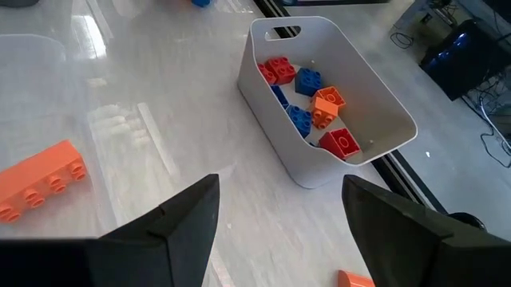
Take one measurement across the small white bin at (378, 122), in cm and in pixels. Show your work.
Real size ≈ 15.4 cm
Edges: (259, 123), (365, 62)
Apparent size = √((365 − 259)² + (123 − 62)²) = 122 px
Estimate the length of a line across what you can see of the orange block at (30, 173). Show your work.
Real size ≈ 3.0 cm
Edges: (23, 160), (45, 197)
Apparent size = √((45 − 23)² + (197 − 160)²) = 43 px
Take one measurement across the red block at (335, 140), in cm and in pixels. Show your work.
Real size ≈ 3.4 cm
Edges: (330, 132), (346, 157)
Apparent size = √((346 − 330)² + (157 − 132)²) = 30 px
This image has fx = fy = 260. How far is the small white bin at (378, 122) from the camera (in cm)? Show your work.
Distance from the camera = focal length × real size / apparent size = 260 × 15.4 / 122 = 32.8 cm
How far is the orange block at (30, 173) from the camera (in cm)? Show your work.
Distance from the camera = focal length × real size / apparent size = 260 × 3.0 / 43 = 18.1 cm
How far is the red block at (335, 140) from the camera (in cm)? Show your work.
Distance from the camera = focal length × real size / apparent size = 260 × 3.4 / 30 = 29.5 cm
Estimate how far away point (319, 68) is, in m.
0.379
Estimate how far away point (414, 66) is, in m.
2.326
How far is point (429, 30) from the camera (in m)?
2.558
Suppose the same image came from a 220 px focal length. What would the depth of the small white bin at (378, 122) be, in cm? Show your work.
Distance from the camera = focal length × real size / apparent size = 220 × 15.4 / 122 = 27.8 cm
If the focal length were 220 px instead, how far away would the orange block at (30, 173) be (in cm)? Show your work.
Distance from the camera = focal length × real size / apparent size = 220 × 3.0 / 43 = 15.3 cm
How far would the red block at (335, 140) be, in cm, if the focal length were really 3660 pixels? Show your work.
Distance from the camera = focal length × real size / apparent size = 3660 × 3.4 / 30 = 414.8 cm
